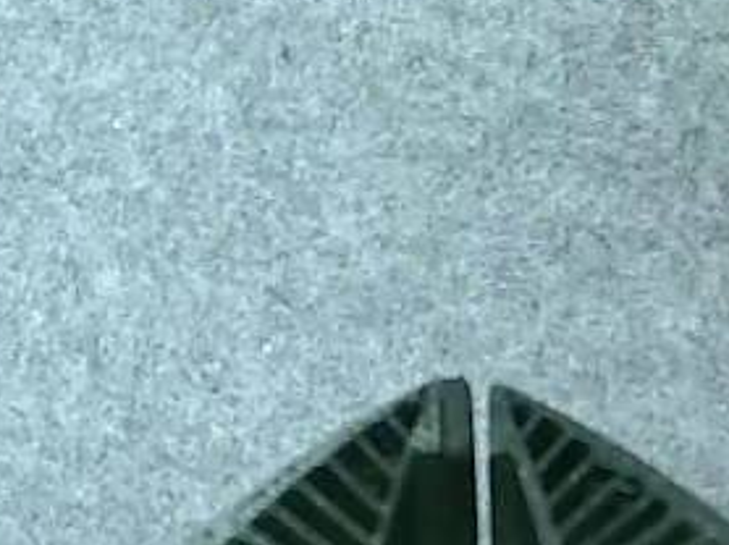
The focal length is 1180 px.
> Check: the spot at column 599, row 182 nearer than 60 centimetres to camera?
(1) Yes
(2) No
1
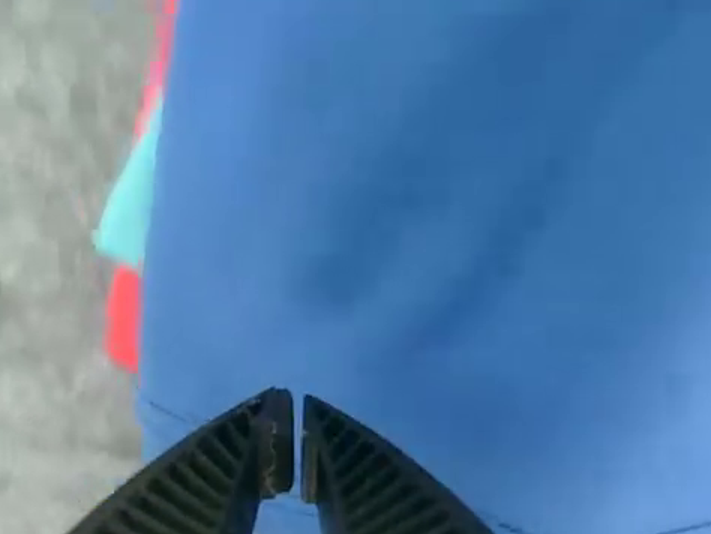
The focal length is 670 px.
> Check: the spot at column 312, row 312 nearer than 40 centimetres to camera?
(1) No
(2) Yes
2
